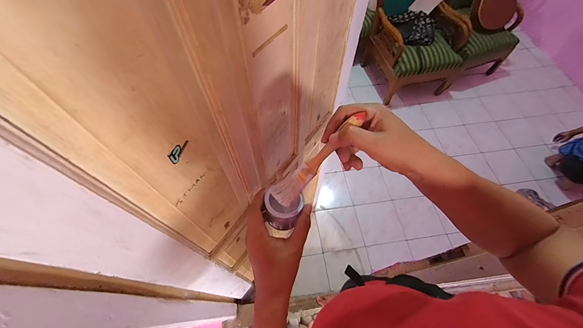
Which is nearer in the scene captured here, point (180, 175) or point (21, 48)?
point (21, 48)

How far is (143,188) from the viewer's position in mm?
350

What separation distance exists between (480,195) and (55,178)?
47.1 centimetres

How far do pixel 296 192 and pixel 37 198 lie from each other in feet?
0.87

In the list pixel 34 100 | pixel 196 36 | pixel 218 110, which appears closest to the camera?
pixel 34 100

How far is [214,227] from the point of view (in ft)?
2.01

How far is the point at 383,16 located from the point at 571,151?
1737 millimetres

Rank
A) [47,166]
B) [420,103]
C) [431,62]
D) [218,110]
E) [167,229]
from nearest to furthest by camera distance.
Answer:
[47,166]
[218,110]
[167,229]
[431,62]
[420,103]

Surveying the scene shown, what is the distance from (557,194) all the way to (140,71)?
279.1 centimetres

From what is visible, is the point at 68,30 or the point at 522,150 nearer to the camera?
the point at 68,30

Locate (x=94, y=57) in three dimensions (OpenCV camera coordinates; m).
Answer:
(-0.169, -0.091, 0.217)

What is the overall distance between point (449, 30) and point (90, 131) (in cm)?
273.0

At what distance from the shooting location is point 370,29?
2.33 metres

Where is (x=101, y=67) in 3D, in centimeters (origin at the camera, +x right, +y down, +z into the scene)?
(-17.0, -8.6, 22.6)

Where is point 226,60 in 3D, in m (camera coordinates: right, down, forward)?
(-0.091, -0.145, 0.356)

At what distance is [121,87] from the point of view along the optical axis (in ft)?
0.82

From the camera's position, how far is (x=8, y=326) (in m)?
0.25

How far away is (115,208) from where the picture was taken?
31.5 centimetres

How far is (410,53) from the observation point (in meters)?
2.12

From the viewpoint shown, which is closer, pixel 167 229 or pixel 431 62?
pixel 167 229

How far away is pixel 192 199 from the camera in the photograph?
1.511 feet

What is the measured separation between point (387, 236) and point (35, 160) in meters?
1.97

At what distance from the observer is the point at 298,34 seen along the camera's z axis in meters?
0.48
